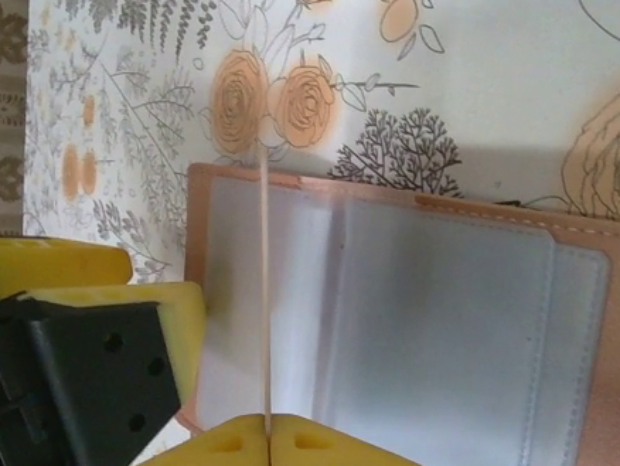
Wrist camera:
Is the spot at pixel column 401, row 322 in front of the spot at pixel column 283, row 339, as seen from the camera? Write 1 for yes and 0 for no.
1

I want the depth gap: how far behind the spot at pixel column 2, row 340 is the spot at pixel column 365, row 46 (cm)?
about 2.2 cm

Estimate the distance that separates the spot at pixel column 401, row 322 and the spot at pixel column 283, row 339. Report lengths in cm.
about 5.2 cm

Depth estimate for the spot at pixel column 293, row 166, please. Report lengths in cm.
about 18.3 cm

